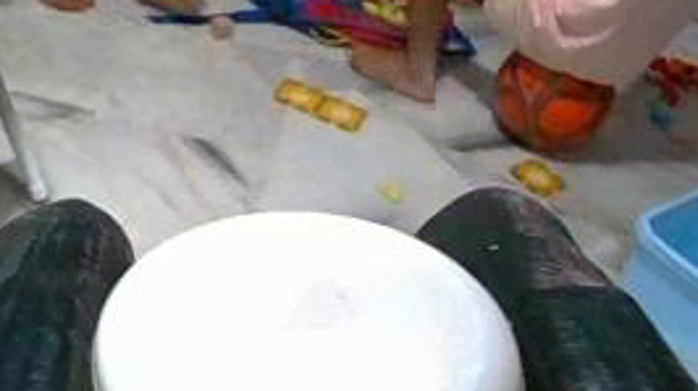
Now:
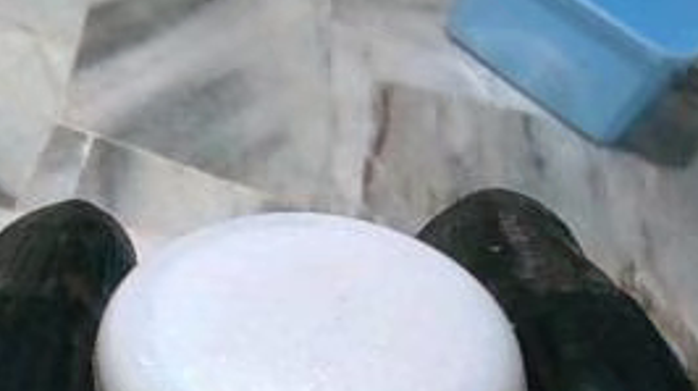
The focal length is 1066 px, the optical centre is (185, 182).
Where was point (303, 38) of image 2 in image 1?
hidden
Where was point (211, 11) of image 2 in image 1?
hidden
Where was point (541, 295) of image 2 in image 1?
on the gripper
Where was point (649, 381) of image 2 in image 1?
on the gripper
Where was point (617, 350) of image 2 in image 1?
on the gripper
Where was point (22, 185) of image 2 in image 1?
out of view
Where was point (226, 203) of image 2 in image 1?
out of view
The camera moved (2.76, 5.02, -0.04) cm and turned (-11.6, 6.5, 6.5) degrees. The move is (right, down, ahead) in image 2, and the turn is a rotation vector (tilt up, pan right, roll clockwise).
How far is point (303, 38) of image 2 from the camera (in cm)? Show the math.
Match in image 1: hidden, so can't triangulate
Estimated depth ≈ 135.0 cm
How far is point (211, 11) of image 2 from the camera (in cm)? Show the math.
Match in image 1: hidden, so can't triangulate
Estimated depth ≈ 134.4 cm
